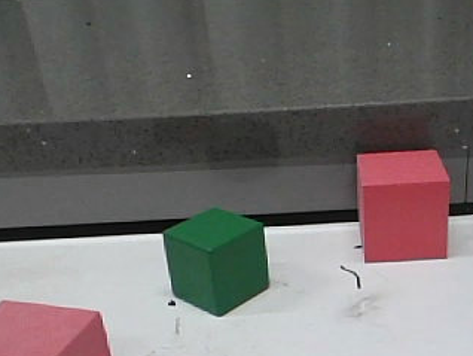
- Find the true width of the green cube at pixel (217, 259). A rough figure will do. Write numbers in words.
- Sixty-three millimetres.
